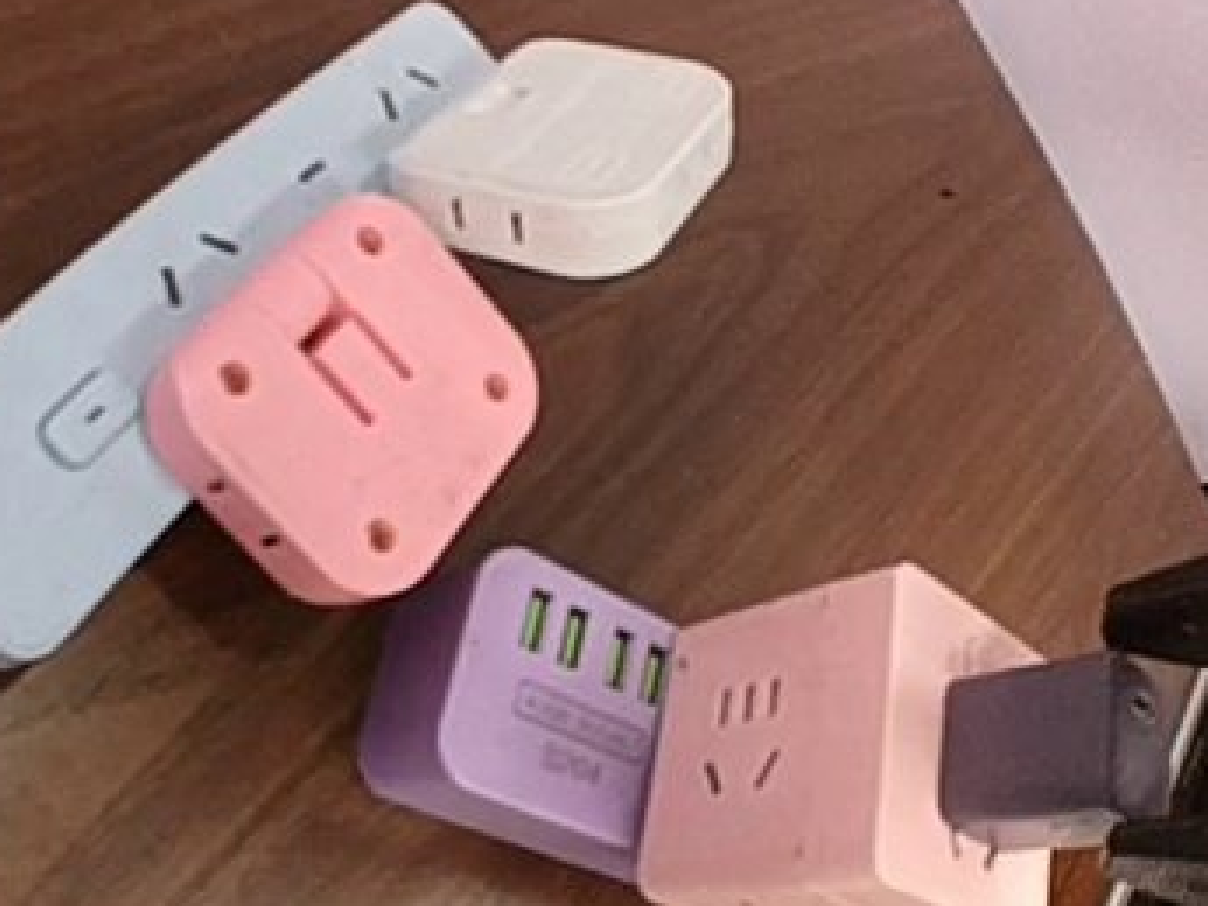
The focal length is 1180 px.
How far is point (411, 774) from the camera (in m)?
0.217
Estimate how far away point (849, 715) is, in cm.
19.7
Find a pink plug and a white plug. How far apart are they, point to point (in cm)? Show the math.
Pink plug: pixel (351, 404), depth ≈ 19.8 cm
White plug: pixel (568, 169), depth ≈ 20.8 cm
Difference in the image plane ≈ 5.9 cm
Depth difference = 20.8 - 19.8 = 1.0 cm
Straight-line distance = √(difference in the image plane² + depth difference²) = √(5.9² + 1.0²) = 6.0 cm
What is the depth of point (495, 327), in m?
0.219
